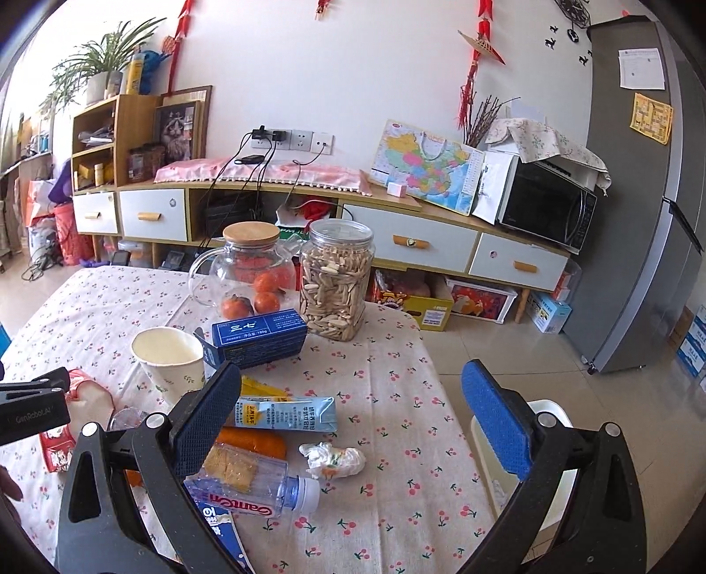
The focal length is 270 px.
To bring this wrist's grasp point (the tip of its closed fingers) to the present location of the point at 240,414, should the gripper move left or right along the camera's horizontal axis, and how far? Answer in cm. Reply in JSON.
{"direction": "left", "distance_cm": 9.6}

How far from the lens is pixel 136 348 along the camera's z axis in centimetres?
20.2

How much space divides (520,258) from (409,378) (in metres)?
0.834

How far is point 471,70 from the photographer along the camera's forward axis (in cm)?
74.2

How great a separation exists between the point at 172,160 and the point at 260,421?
1.266m

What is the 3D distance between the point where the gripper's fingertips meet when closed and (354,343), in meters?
0.255

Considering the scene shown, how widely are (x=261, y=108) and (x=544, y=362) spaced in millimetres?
1548

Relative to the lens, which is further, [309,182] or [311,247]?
[309,182]

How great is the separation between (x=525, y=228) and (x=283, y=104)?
3.394 feet

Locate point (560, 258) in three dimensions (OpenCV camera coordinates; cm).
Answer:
(86.9, -12.5, 89.3)

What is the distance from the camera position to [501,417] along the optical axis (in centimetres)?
7.3

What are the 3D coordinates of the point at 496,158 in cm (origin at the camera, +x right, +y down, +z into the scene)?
(52.4, -47.7, 81.6)

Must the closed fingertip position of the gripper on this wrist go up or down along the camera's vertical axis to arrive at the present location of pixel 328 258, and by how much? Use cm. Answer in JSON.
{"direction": "up", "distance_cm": 7.4}

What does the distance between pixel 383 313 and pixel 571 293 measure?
114.5 cm

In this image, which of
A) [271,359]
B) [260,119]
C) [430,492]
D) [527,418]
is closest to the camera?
[527,418]

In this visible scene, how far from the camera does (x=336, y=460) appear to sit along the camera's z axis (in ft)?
0.673

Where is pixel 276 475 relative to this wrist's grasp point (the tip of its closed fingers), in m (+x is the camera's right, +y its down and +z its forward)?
(-0.060, 0.107, 0.038)

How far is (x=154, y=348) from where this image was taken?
0.217m

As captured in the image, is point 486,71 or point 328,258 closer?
point 328,258

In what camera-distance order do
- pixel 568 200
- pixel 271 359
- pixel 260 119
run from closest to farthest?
pixel 271 359 → pixel 568 200 → pixel 260 119

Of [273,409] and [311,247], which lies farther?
[311,247]

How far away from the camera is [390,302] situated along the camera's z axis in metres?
0.909

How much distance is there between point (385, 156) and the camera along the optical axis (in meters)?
0.966

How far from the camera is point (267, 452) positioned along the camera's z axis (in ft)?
0.663

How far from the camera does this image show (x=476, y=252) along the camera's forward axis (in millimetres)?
900

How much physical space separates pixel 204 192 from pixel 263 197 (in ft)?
0.819

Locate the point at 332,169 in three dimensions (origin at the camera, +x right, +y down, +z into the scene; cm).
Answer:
(-7.0, -41.2, 88.2)
